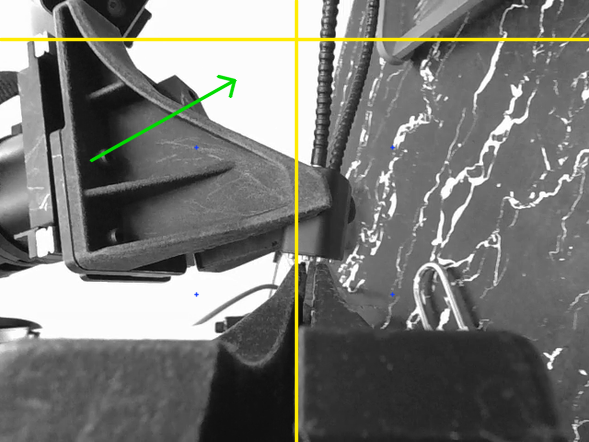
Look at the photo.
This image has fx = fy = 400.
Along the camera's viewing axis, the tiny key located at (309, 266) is 136 mm out.
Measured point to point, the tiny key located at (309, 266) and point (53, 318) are 735 mm apart.
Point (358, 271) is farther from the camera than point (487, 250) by 192 mm.
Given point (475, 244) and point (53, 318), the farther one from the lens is point (53, 318).
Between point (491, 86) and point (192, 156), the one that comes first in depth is point (192, 156).
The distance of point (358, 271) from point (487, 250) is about 207 mm.
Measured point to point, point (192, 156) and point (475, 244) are 243 mm apart.
